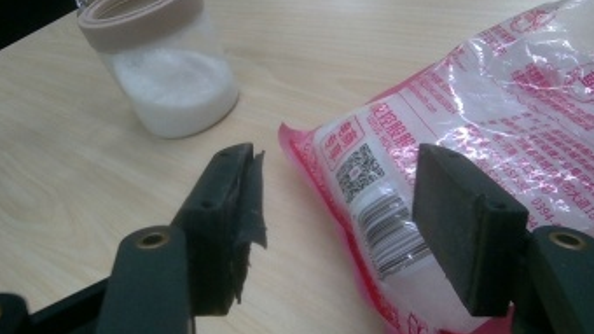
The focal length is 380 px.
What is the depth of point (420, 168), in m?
0.098
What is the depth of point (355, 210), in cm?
15.1
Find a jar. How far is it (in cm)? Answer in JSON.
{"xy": [144, 25], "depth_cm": 22.5}
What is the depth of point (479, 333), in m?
0.120
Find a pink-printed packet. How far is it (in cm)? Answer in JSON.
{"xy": [544, 98], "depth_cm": 15.5}
